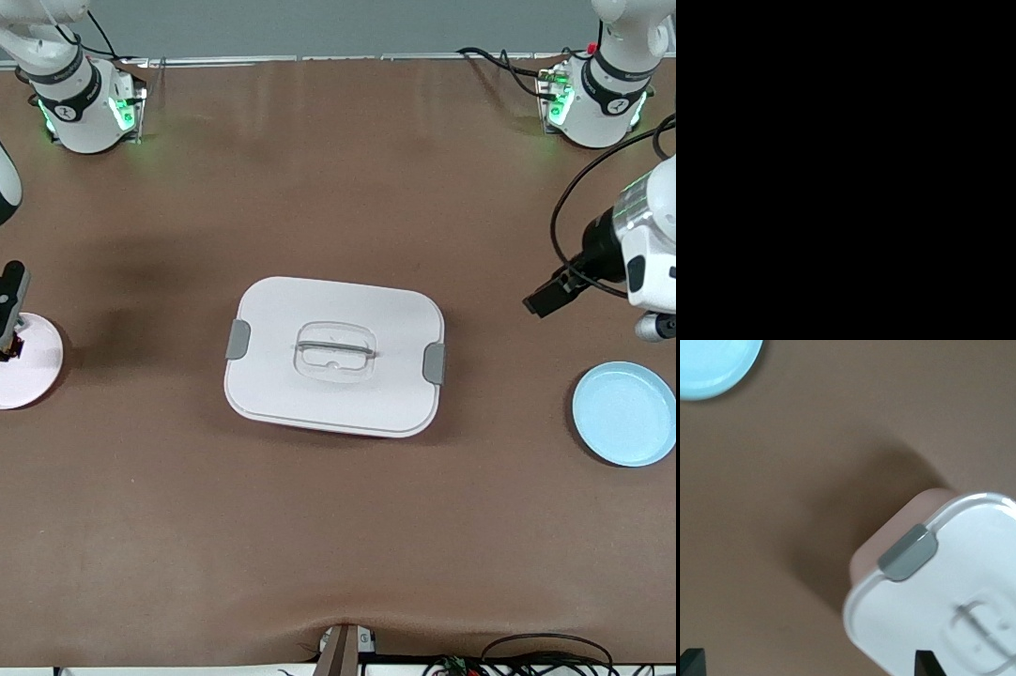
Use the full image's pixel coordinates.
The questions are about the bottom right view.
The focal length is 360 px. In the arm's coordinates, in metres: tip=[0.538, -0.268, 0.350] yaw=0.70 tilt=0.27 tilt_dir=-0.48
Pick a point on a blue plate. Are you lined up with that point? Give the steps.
Blue plate: pixel (683, 348)
Going straight down, the gripper lands at: (797, 496)
Offset right in the picture ≈ -0.127 m
Offset up in the picture ≈ 0.186 m
Picture right, in the arm's axes = (cos(yaw), sin(yaw)) = (cos(0.70), sin(0.70)) = (0.765, 0.644)
Picture up, in the arm's axes = (-sin(yaw), cos(yaw)) = (-0.644, 0.765)
Move = offset right × picture right + offset up × picture up = -0.127 × (0.765, 0.644) + 0.186 × (-0.644, 0.765) = (-0.217, 0.061) m
New position = tip + move = (0.538, -0.268) + (-0.217, 0.061) = (0.321, -0.207) m
Length of the move = √((-0.217)² + 0.061²) = 0.225 m
Lined up (within 0.02 m)? 0.225 ≥ 0.02, so no
